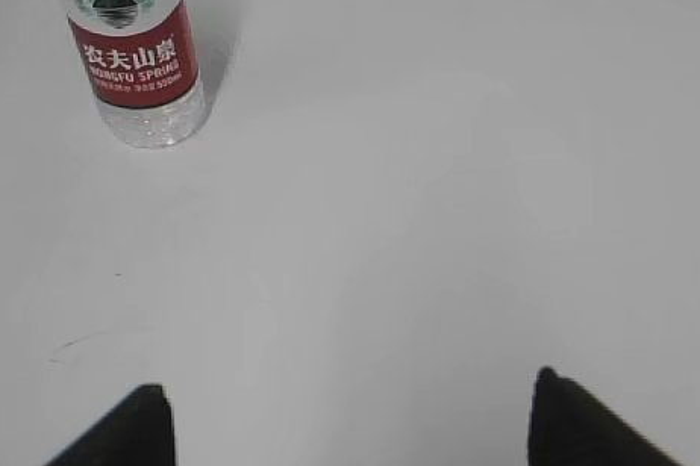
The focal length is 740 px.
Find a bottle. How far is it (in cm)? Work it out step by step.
Position in the image: (132, 44)
Endpoints: (76, 47), (189, 23)
Size in the image = sqrt((189 - 76)**2 + (47 - 23)**2) = 116 px
Physical size ~ 6.0 cm
Distance = focal length * physical size / size in the image = 740 * 6.0 / 116 = 38.3 cm
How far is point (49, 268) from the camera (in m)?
0.410
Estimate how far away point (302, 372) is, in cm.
37.7
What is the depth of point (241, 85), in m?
0.495
